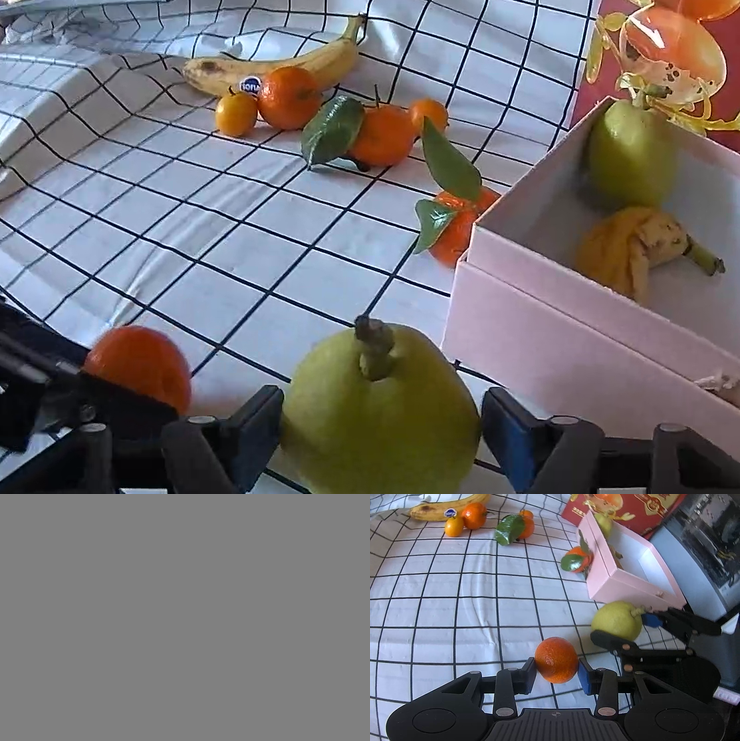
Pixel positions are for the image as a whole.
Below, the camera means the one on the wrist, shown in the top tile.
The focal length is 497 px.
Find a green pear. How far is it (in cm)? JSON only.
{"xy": [380, 430], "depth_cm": 11.3}
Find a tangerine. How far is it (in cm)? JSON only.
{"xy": [143, 366], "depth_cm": 15.1}
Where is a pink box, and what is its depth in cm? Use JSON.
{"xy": [608, 356], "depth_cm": 15.5}
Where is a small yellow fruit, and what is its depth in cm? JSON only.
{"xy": [236, 113], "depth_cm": 33.2}
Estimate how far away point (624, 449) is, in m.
0.08
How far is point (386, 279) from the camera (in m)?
0.24
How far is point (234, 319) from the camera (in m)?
0.22
